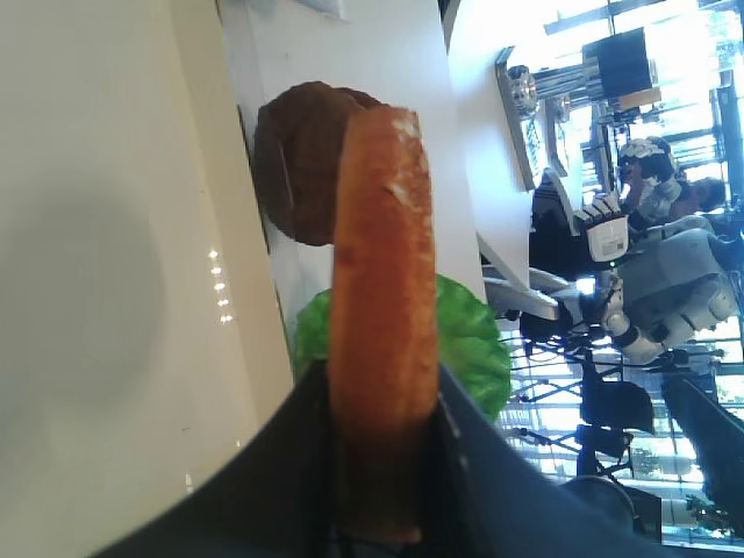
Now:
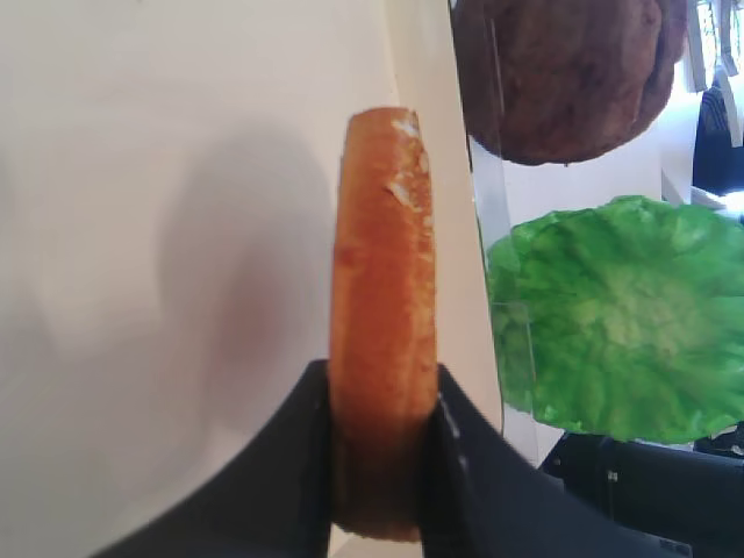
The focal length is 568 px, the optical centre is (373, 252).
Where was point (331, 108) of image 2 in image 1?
[147, 204]
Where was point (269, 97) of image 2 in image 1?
[92, 196]
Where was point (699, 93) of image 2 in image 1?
[528, 192]
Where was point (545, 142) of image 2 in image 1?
[323, 229]
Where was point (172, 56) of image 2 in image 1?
[13, 169]
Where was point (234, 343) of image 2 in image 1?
[54, 378]
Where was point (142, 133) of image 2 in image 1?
out of view
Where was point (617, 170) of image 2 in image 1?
hidden
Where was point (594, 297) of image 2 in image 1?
hidden
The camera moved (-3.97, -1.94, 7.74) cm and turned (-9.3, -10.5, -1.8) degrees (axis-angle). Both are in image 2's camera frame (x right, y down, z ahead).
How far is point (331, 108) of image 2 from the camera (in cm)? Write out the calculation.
In image 1: (147, 204)
Lens distortion: small
Corrected for the turn = (147, 204) rotated by (9.3, 10.5, 1.8) degrees = (259, 109)
Parallax in x = 259 - 331 = -72 px
Pixels from centre = 259 - 373 = -114 px
Depth = (focal length · move right - pixels from centre · move ahead) / parallax = (568 · (-3.97) - (-114) · 7.74) / (-72) = (-2254.96 - (-882.36)) / (-72) = -1372.6 / (-72) = 19.1 cm
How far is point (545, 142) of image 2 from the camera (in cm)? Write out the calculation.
In image 1: (323, 229)
Lens distortion: small
Corrected for the turn = (323, 229) rotated by (9.3, 10.5, 1.8) degrees = (430, 135)
Parallax in x = 430 - 545 = -115 px
Pixels from centre = 430 - 373 = 57 px
Depth = (focal length · move right - pixels from centre · move ahead) / parallax = (568 · (-3.97) - 57 · 7.74) / (-115) = (-2254.96 - 441.18) / (-115) = -2696.14 / (-115) = 23.4 cm
